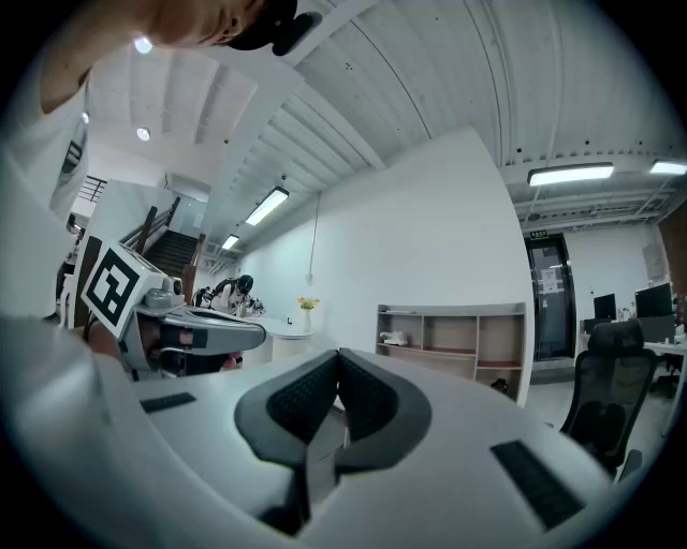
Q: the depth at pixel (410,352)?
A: ~39.5 inches
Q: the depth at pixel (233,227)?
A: ~141.7 inches
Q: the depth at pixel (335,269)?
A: ~67.9 inches
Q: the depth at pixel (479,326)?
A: ~27.1 inches
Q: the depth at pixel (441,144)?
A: ~45.3 inches
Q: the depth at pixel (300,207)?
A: ~105.6 inches
